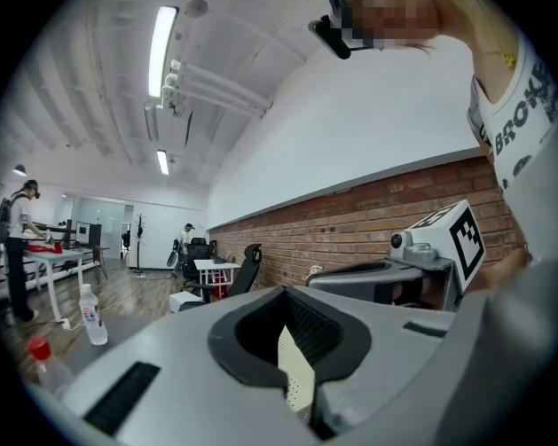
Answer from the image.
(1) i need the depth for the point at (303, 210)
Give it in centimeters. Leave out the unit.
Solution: 103
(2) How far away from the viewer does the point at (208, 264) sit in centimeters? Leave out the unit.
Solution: 183
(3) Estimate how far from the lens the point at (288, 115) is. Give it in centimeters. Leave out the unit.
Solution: 108
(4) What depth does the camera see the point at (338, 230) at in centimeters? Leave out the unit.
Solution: 79
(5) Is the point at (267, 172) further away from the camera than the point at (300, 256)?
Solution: yes
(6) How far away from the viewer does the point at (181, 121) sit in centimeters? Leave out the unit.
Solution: 143
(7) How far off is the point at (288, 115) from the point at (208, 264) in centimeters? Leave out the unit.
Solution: 216
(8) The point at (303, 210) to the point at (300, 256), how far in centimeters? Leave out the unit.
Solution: 36
